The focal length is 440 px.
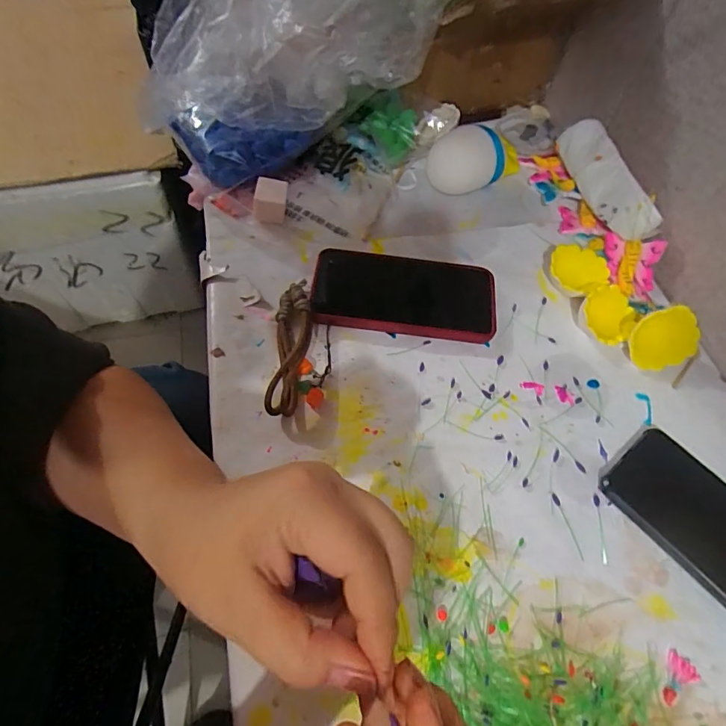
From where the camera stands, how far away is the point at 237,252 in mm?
429

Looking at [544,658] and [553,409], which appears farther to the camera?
[553,409]

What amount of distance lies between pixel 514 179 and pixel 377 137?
0.17 meters

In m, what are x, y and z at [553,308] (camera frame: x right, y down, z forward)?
(0.185, -0.053, 0.427)

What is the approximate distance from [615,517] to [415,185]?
38.3 centimetres

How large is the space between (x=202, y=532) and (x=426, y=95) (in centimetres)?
51.8

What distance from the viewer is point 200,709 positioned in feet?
2.20

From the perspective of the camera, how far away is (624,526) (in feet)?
1.06

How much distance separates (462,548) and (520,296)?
0.24 metres

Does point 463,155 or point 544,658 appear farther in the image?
point 463,155

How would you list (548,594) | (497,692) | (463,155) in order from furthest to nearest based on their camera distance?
(463,155)
(548,594)
(497,692)

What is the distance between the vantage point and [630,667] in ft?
0.91

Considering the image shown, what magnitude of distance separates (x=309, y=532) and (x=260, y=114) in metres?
0.41

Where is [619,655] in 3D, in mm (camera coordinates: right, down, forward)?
(162, 185, 279)

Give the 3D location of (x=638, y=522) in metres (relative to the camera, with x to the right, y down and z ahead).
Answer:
(0.203, 0.117, 0.325)

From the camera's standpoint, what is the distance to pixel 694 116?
388 mm

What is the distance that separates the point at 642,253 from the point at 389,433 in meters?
0.31

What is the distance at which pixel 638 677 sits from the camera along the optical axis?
27.4 centimetres

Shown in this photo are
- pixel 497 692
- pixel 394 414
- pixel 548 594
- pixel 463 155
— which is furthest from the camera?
pixel 463 155

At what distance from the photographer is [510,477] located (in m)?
0.34

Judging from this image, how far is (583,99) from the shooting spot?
1.727 ft

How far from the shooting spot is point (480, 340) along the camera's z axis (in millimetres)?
389

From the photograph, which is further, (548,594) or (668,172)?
(668,172)
